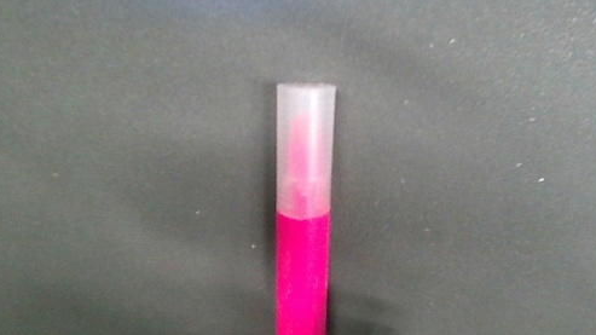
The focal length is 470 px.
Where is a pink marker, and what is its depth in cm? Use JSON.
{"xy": [306, 105], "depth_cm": 12.6}
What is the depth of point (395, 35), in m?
0.127
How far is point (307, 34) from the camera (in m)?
0.126
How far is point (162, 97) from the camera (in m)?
0.130
